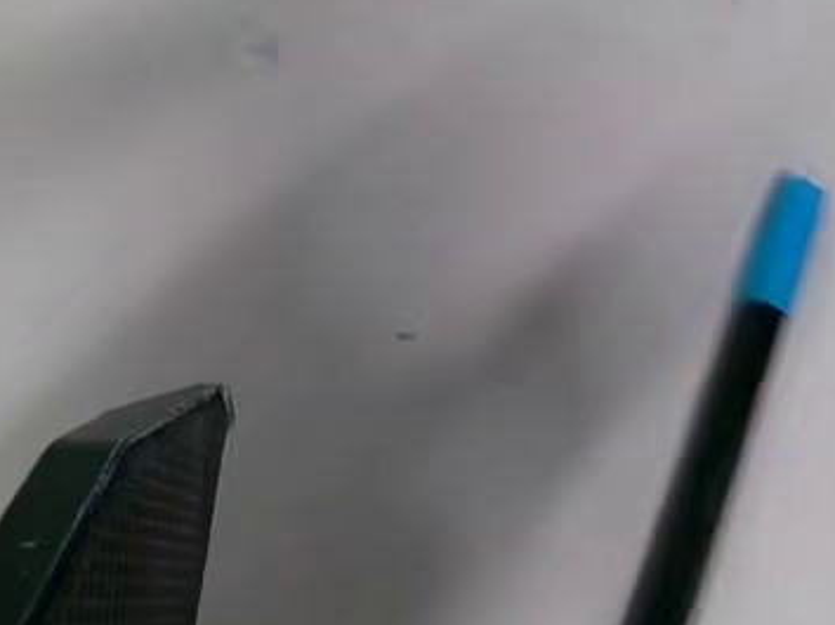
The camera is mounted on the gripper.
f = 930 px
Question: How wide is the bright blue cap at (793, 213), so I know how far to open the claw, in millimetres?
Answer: Around 13 millimetres, I'd say.

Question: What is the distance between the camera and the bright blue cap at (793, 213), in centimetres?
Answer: I'd estimate 22.3 centimetres.

